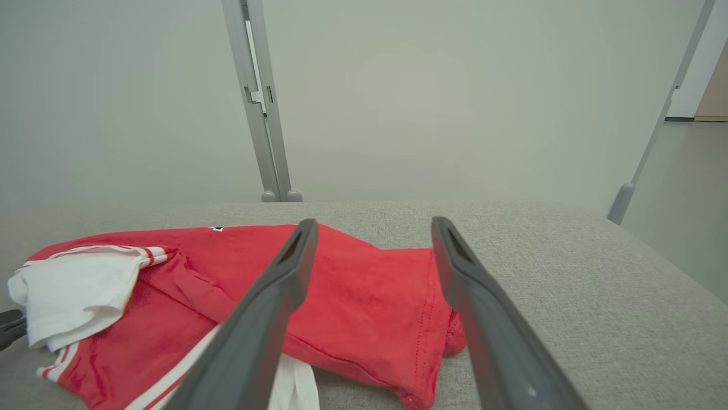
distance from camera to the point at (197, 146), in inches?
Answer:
27.5 inches
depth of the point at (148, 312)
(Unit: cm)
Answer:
21.4 centimetres
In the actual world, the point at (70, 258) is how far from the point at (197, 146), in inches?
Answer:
20.0 inches
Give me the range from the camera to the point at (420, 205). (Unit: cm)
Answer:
40.8 centimetres
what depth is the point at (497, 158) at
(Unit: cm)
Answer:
72.1 centimetres
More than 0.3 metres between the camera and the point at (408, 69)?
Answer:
yes
